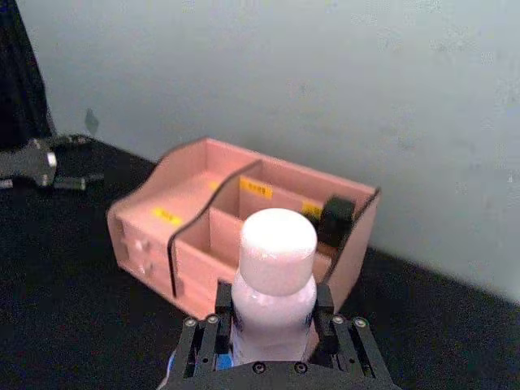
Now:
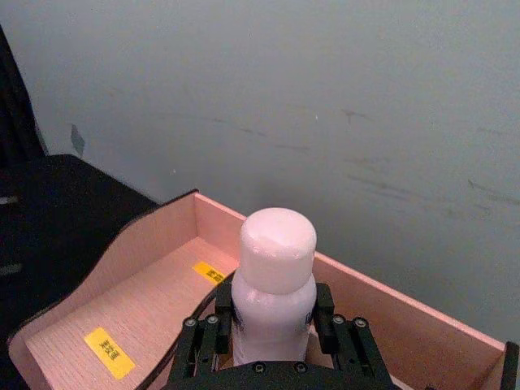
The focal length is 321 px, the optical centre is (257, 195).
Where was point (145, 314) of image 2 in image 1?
[182, 204]
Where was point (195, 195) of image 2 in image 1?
[207, 139]
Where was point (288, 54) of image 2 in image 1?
[265, 51]
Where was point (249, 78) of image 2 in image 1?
[239, 66]
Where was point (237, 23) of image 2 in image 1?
[232, 31]
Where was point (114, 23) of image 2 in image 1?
[137, 27]
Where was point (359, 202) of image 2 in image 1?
[310, 144]
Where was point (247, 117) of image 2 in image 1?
[237, 93]
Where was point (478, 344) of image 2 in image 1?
[362, 194]
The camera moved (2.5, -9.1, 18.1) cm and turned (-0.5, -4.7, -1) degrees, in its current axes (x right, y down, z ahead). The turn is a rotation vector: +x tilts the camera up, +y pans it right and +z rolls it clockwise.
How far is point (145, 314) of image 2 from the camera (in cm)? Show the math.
Same point in image 1: (182, 204)
Lens distortion: small
With the camera's turn undone = (182, 204) rotated by (0.5, 4.7, 1) degrees = (209, 200)
Shift in y = 200 - 314 = -114 px
Pixels from centre = 200 - 195 = 5 px
Depth = (focal length * move down - pixels from centre * move ahead) / shift = (321 * (-9.1) - 5 * 18.1) / (-114) = (-2921.1 - 90.5) / (-114) = -3011.6 / (-114) = 26.4 cm
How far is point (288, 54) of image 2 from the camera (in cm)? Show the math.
Same point in image 1: (265, 51)
Lens distortion: small
With the camera's turn undone = (265, 51) rotated by (0.5, 4.7, 1) degrees = (294, 47)
Shift in y = 47 - 54 = -7 px, too small to triangulate
Depth ≈ 29.9 cm
